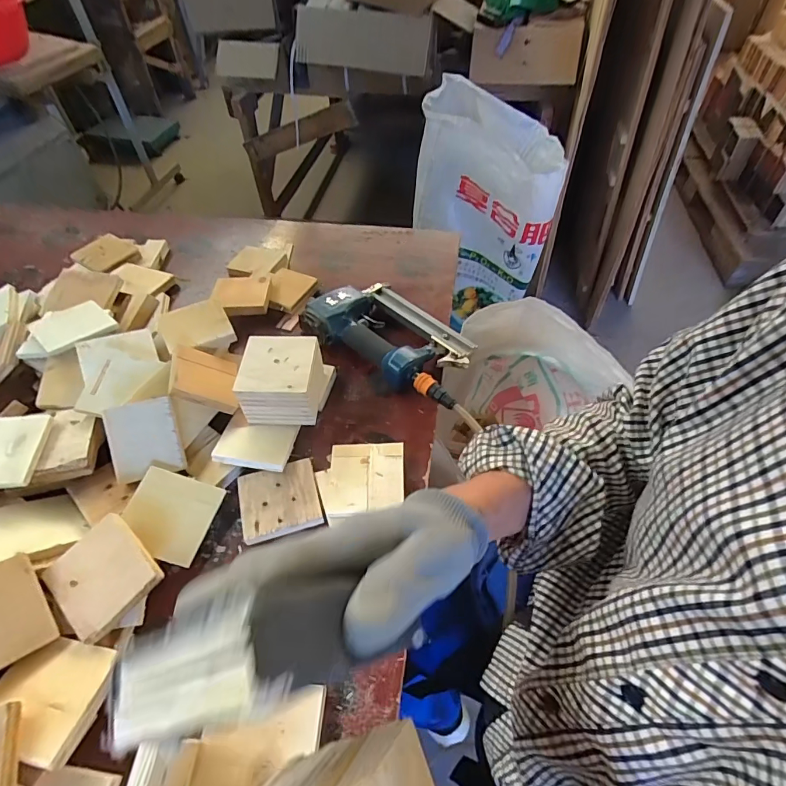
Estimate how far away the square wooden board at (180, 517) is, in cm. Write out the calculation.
Edge pixels: (194, 478), (154, 559)
Physical span ≈ 10.1 cm
Span in pixels = sqrt((194 - 154)^2 + (559 - 478)^2) = 90 px
Focal length ≈ 450 px
Depth = focal length * physical span / span in pixels = 450 * 10.1 / 90 = 50.5 cm
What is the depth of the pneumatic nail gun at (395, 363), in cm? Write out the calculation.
Edge pixels: (305, 306), (453, 404)
Physical span ≈ 26.7 cm
Span in pixels = sqrt((453 - 305)^2 + (404 - 306)^2) = 178 px
Depth = focal length * physical span / span in pixels = 450 * 26.7 / 178 = 67.5 cm
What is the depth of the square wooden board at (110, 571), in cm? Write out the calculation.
Edge pixels: (60, 614), (141, 542)
Physical span ≈ 10.8 cm
Span in pixels = sqrt((141 - 60)^2 + (614 - 542)^2) = 108 px
Depth = focal length * physical span / span in pixels = 450 * 10.8 / 108 = 45.0 cm
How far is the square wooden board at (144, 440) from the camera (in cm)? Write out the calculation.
Edge pixels: (120, 405), (139, 481)
Physical span ≈ 9.2 cm
Span in pixels = sqrt((139 - 120)^2 + (481 - 405)^2) = 78 px
Depth = focal length * physical span / span in pixels = 450 * 9.2 / 78 = 53.1 cm
